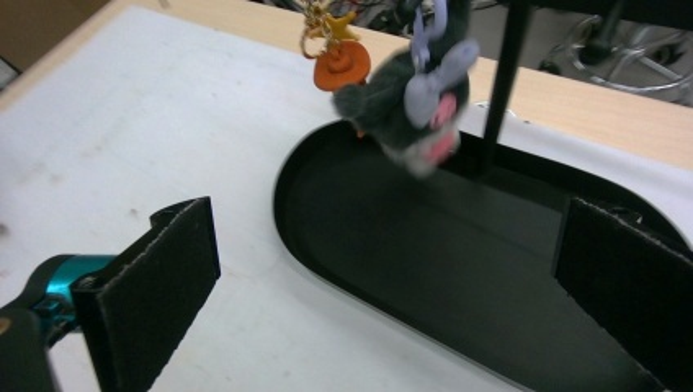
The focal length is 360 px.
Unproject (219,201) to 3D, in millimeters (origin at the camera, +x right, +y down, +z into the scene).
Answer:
(-119, 6, 334)

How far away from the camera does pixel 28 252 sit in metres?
0.351

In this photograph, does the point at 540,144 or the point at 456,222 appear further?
the point at 540,144

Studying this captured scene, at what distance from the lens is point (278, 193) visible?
0.299 meters

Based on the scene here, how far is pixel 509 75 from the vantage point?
0.192 m

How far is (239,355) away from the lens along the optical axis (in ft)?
0.872

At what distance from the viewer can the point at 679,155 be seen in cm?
28.6

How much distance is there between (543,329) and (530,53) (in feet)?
3.875

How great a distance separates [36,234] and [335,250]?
316mm

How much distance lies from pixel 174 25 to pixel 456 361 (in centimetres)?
53.4

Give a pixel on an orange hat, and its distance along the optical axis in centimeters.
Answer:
(342, 67), 21.8 centimeters

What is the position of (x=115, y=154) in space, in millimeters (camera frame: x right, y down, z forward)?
(-257, -46, 393)

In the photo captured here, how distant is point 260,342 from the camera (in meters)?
0.267

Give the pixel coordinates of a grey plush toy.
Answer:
(409, 102)

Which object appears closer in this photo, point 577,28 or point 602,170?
point 602,170

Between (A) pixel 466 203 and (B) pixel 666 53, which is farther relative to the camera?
(B) pixel 666 53

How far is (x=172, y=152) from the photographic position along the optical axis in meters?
0.377

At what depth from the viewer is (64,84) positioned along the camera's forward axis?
1.565 feet

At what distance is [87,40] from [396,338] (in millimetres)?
613
